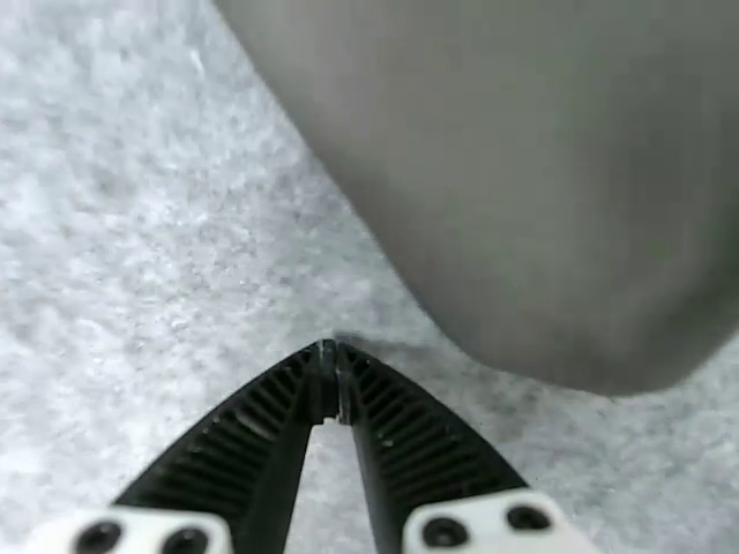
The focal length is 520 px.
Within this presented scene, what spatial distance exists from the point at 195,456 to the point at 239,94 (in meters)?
0.077

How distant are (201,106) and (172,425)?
0.083 m

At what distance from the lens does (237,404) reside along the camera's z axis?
0.337 feet

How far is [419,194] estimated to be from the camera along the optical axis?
12.5 centimetres

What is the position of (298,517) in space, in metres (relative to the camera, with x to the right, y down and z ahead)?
(-0.016, 0.071, 0.151)

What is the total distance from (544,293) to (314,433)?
7.1cm

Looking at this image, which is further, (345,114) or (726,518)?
(726,518)

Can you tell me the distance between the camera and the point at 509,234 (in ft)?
0.415

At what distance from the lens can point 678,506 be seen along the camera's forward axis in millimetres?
153

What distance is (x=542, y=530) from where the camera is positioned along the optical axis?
75 mm

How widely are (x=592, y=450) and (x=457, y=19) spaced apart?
119 millimetres

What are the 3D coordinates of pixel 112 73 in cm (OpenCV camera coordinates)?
(-5.3, -4.3, 11.6)

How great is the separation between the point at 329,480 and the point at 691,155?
4.85 inches

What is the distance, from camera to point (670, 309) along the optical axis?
0.132 metres

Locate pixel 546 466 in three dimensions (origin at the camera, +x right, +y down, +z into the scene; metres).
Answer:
(0.054, 0.056, 0.150)

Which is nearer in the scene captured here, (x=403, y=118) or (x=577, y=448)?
(x=403, y=118)

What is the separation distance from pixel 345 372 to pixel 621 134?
0.082 meters

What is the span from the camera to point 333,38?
11.4 centimetres

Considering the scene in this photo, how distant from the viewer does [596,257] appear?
0.128m

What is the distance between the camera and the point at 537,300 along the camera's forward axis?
0.430 ft
